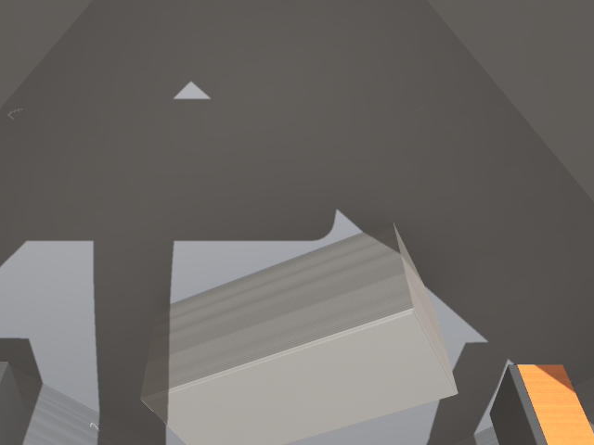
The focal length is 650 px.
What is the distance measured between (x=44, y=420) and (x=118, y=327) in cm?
3.3

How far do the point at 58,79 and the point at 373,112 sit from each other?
0.193 feet

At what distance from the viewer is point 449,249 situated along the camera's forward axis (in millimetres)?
144

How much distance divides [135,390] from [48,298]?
0.126ft

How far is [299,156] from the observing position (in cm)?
12.8

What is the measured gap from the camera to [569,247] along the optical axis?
14.5 cm

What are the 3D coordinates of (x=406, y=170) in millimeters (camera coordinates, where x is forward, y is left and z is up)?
(131, -22, 11)

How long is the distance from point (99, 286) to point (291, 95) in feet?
0.215

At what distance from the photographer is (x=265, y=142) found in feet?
0.413

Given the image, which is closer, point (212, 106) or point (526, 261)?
point (212, 106)

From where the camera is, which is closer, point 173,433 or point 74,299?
point 74,299

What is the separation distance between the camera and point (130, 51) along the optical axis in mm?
114

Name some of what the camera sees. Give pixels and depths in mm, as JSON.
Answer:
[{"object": "bin", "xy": [262, 178], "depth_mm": 131}, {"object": "block", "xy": [300, 348], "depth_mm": 124}]

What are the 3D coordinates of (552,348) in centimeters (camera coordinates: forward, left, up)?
(16.6, -6.5, -3.2)

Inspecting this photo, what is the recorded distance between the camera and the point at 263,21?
0.111 m

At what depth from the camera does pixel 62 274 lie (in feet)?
0.478

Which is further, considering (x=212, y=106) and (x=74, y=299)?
(x=74, y=299)

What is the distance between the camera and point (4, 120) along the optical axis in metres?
0.121
